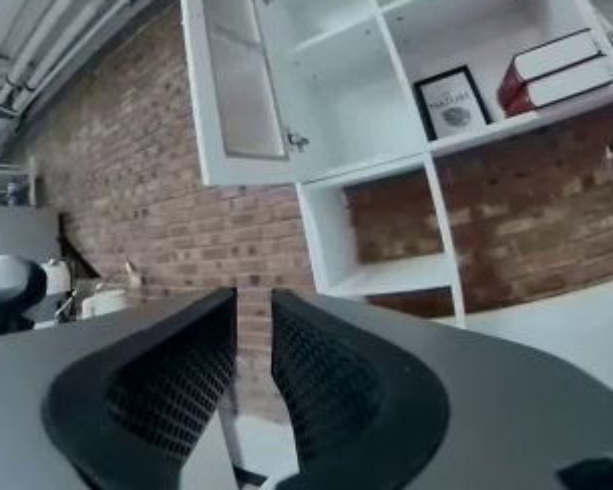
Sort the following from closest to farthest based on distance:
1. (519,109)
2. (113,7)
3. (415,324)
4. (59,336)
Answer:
(59,336), (415,324), (519,109), (113,7)

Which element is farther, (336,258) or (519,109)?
(336,258)

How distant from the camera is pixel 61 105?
70.66 inches

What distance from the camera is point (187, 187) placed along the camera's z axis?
126.0 cm

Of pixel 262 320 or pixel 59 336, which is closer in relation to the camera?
pixel 59 336

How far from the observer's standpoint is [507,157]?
0.749m

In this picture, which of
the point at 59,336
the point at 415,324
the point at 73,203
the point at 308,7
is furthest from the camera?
the point at 73,203

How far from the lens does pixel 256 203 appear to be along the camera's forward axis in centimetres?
111.8

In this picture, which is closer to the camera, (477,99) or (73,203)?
(477,99)

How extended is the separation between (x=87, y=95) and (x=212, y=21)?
1.845 meters

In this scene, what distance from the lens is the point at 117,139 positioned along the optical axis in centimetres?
145.9

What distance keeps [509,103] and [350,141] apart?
0.430 meters

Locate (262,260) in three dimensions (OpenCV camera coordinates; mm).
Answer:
(-161, 59, 1150)

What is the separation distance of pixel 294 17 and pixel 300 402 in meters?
1.063

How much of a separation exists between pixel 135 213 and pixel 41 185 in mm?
1605

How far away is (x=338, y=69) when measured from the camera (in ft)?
2.533

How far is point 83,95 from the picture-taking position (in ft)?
5.289

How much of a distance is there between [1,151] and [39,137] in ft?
5.948

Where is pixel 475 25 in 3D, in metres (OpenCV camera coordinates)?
(0.489, -0.545, 0.636)

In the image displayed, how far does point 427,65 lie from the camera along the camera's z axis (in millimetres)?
716

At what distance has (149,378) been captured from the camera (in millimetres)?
75

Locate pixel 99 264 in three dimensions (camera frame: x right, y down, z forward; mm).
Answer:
(-1281, 197, 1715)

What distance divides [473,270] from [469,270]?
11mm
